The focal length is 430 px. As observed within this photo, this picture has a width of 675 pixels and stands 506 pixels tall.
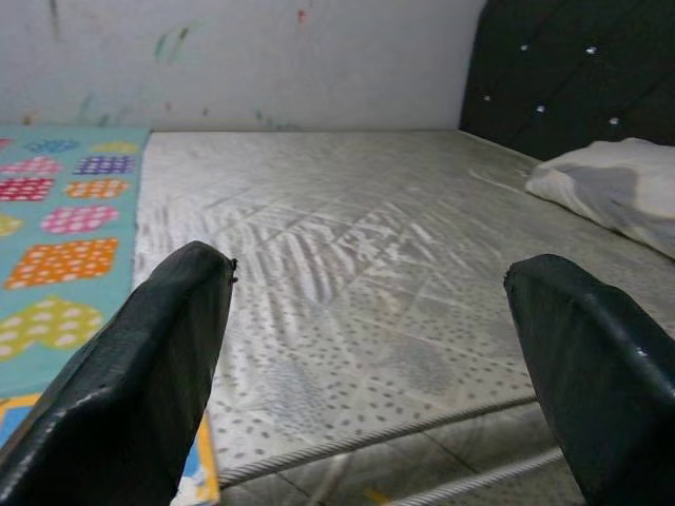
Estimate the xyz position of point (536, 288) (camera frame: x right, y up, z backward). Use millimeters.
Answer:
(42, -9, -91)

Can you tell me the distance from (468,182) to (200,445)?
0.984m

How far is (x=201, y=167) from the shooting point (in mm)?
1110

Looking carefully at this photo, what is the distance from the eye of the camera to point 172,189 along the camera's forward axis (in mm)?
952

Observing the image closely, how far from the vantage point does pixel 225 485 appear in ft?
1.156

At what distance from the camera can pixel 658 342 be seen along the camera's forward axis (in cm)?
6.5

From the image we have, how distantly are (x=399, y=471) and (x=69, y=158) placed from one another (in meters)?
1.089

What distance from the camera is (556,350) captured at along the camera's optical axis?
0.083 m

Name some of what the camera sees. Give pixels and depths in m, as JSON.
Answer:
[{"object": "bare grey mattress", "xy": [349, 265], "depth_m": 0.695}]

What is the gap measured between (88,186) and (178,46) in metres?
0.671

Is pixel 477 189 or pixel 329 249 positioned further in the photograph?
pixel 477 189

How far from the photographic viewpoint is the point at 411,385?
1.532ft

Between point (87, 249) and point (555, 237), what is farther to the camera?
point (555, 237)

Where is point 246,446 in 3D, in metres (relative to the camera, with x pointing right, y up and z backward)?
(-0.083, -0.179, -0.386)

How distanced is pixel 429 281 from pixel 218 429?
38.7 cm

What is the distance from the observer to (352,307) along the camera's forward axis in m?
0.591

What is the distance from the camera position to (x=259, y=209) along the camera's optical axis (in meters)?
0.886

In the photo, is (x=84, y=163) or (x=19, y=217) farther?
(x=84, y=163)
